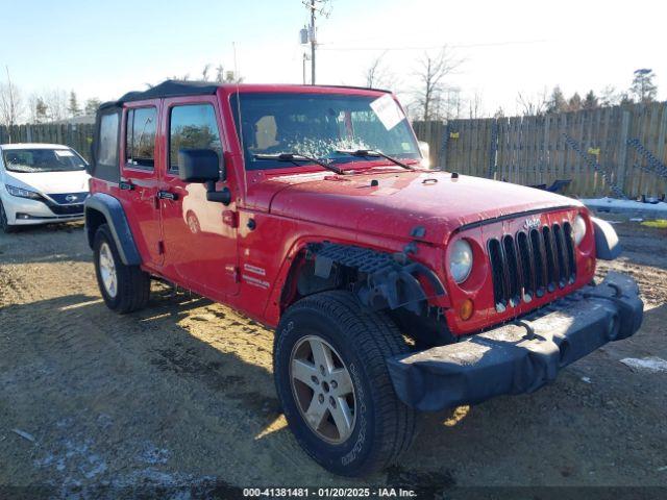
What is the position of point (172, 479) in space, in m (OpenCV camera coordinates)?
(-0.84, 1.20, 2.90)

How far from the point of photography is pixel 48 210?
10133mm

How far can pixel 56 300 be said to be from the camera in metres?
6.14

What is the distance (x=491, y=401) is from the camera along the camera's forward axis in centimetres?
364

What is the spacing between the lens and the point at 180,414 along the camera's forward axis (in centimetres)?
358

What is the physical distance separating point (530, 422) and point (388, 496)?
1.17 m

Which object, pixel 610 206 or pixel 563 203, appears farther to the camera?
pixel 610 206

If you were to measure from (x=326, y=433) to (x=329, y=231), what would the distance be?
1087 mm

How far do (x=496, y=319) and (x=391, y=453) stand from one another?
0.84 m

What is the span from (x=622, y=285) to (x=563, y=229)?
0.54m

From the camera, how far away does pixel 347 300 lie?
9.17 ft

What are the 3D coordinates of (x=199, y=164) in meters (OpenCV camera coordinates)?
(-0.82, -0.53, 3.39)

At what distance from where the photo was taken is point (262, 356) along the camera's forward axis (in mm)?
4457

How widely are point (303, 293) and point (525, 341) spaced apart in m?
1.37

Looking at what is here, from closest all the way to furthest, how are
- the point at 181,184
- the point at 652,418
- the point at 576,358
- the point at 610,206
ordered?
the point at 576,358, the point at 652,418, the point at 181,184, the point at 610,206

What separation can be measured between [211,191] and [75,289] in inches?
150

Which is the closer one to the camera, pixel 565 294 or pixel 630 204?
pixel 565 294

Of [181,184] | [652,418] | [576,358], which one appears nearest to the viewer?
[576,358]

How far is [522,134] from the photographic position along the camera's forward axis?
1439 centimetres

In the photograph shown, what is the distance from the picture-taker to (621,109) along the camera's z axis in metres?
12.5

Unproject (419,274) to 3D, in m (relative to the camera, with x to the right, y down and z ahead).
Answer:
(0.40, 0.11, 2.57)

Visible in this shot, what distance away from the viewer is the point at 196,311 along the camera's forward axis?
5.62 meters

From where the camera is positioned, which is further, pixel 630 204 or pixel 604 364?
pixel 630 204
